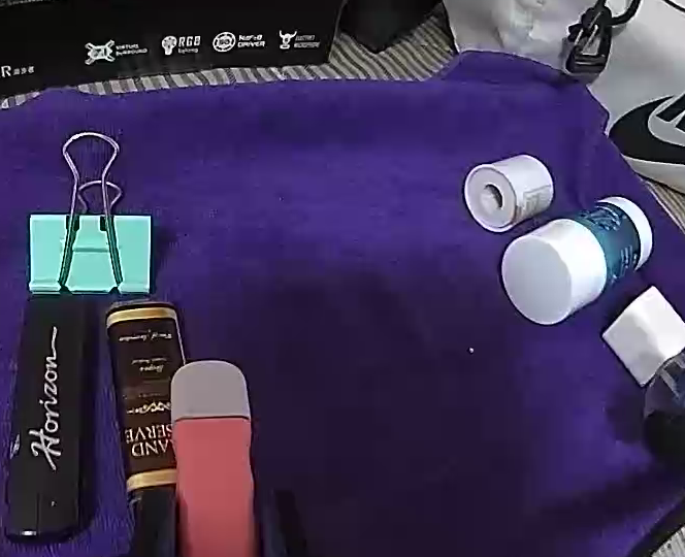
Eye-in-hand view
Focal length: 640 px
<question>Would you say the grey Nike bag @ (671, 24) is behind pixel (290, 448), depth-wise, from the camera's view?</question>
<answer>Yes</answer>
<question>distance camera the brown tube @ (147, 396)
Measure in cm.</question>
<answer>Around 17.3 cm.</answer>
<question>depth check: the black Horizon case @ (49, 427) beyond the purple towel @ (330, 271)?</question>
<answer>No</answer>
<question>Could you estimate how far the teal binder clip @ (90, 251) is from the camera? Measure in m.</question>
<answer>About 0.197 m.</answer>
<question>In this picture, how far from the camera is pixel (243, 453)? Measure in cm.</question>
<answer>Depth: 11.9 cm.</answer>
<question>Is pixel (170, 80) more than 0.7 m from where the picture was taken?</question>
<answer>No</answer>
